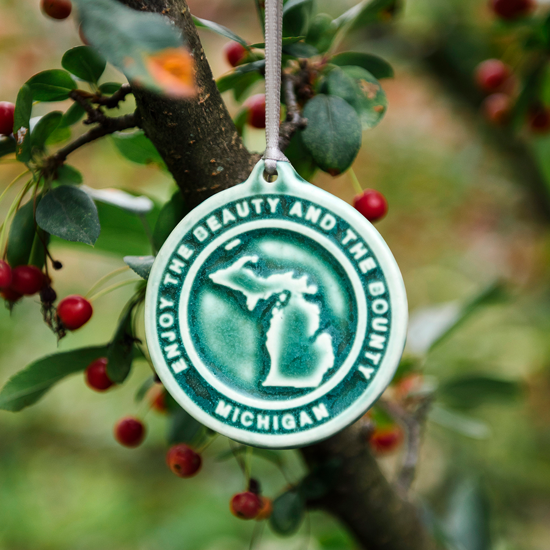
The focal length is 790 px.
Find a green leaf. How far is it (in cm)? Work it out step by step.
Position in the image: (123, 342)
Endpoints: (114, 381), (142, 286)
Apparent size = sqrt((142 - 114)^2 + (381 - 286)^2) = 99 px
Actual size ≈ 2.9 cm
Depth = focal length * actual size / apparent size = 790 * 2.9 / 99 = 23.1 cm
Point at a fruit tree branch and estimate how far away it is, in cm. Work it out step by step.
Position in the image: (96, 134)
Endpoints: (51, 158), (138, 113)
Apparent size = sqrt((138 - 51)^2 + (158 - 113)^2) = 98 px
Actual size ≈ 2.7 cm
Depth = focal length * actual size / apparent size = 790 * 2.7 / 98 = 21.8 cm
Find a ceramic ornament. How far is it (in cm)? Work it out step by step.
Position in the image: (275, 311)
Endpoints: (260, 162), (289, 446)
Apparent size = sqrt((289 - 260)^2 + (446 - 162)^2) = 285 px
Actual size ≈ 7.6 cm
Depth = focal length * actual size / apparent size = 790 * 7.6 / 285 = 21.1 cm
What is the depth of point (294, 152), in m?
0.26
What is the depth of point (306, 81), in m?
0.25
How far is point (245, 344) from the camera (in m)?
0.21
